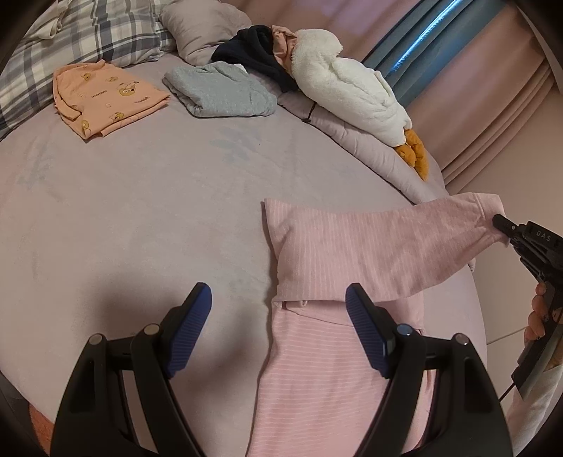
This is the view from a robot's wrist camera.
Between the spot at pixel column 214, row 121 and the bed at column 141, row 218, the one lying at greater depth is the spot at pixel column 214, row 121.
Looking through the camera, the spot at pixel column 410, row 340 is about 6.4 centimetres away.
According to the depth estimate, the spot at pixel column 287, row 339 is 20.2 centimetres from the camera.
